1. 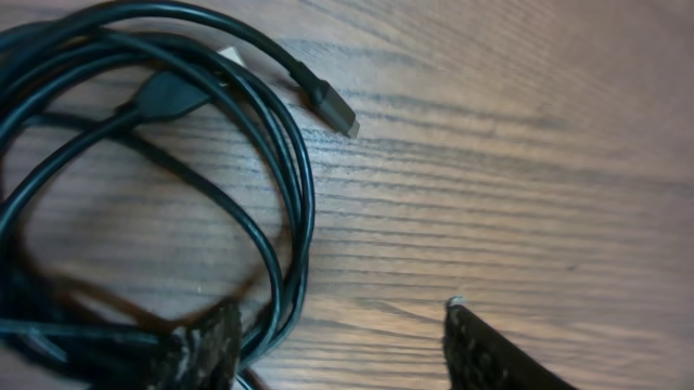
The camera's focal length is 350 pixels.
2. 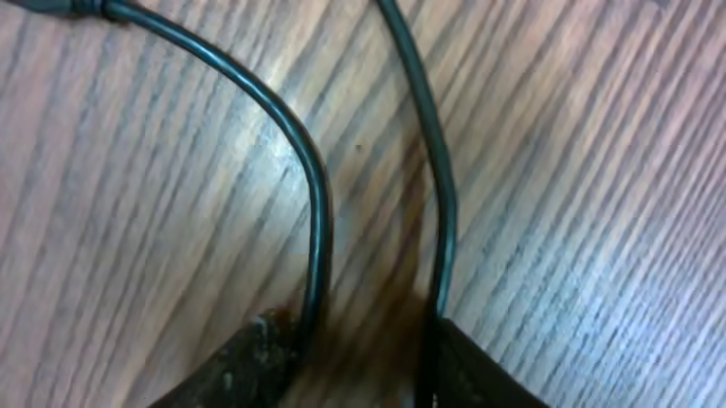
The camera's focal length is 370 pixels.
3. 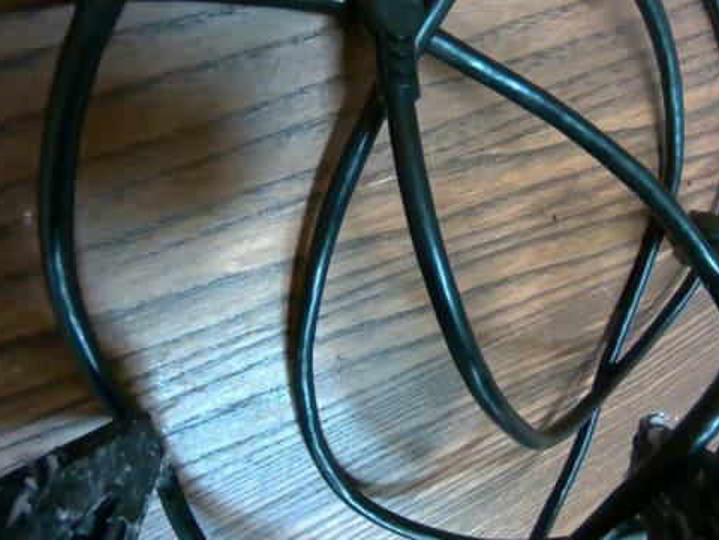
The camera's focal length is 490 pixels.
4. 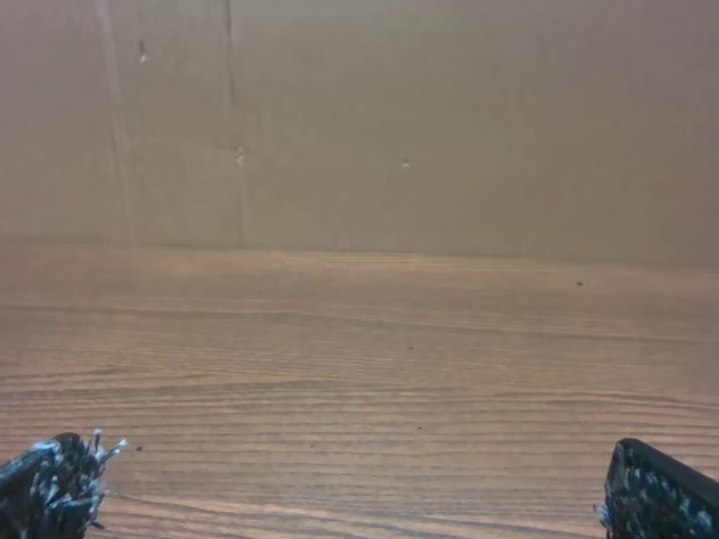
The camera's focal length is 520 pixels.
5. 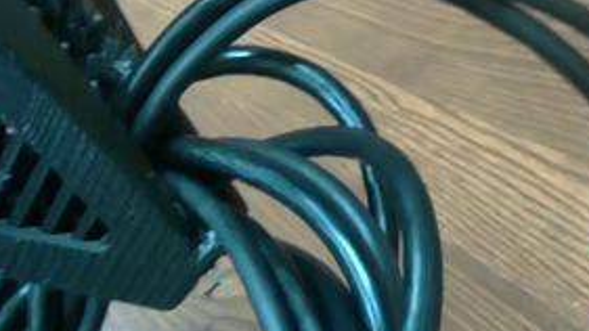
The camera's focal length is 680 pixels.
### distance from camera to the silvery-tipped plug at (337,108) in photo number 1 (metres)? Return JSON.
{"estimate_m": 0.151}

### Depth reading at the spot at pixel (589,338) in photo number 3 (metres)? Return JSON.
{"estimate_m": 0.157}

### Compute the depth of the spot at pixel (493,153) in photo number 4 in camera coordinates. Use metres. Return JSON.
{"estimate_m": 0.576}

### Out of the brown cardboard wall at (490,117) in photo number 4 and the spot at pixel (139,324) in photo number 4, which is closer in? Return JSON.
{"estimate": "spot at pixel (139,324) in photo number 4"}

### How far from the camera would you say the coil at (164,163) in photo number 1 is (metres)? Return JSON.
{"estimate_m": 0.132}

